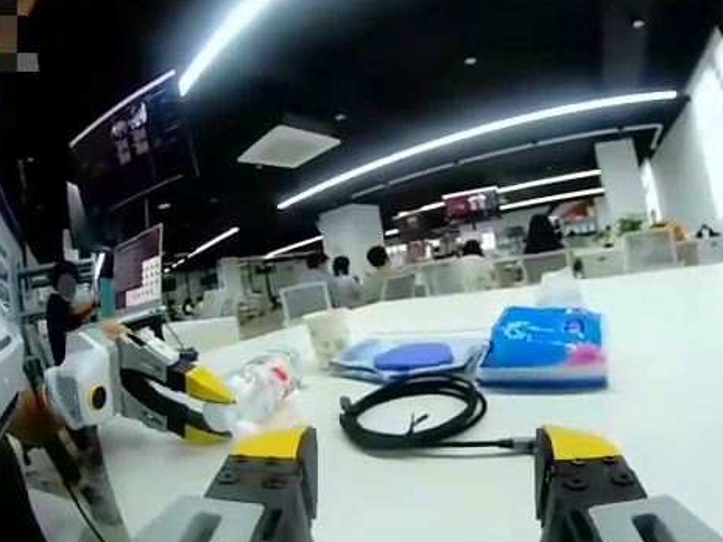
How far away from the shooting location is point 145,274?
2.893ft

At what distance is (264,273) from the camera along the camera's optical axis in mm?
5316

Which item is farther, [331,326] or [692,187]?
[692,187]

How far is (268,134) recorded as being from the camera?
3361 millimetres

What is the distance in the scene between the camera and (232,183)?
474.5 cm

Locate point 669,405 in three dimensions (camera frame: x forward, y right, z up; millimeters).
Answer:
(151, 228, -103)

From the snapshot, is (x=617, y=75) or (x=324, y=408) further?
(x=617, y=75)

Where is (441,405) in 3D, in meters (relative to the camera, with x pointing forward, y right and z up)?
(0.294, 0.075, -0.131)

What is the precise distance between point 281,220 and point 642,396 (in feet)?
18.046

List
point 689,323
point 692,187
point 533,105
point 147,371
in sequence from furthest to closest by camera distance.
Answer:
point 533,105
point 692,187
point 689,323
point 147,371

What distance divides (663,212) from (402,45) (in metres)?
3.904

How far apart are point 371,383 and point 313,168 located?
15.471ft

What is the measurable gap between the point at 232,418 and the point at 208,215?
5923 millimetres

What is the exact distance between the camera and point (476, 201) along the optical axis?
10.940 feet

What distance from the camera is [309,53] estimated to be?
242.0 cm

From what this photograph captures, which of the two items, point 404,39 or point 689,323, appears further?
point 404,39

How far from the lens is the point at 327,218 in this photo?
17.360ft

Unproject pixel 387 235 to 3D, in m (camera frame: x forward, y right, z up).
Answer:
(5.292, 0.410, 0.564)

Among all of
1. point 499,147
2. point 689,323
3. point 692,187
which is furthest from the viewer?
point 499,147

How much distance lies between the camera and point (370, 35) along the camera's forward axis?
7.423 feet

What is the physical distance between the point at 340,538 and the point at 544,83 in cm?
407.3

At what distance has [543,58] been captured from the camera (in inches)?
95.50

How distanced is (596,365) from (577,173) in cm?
534.5
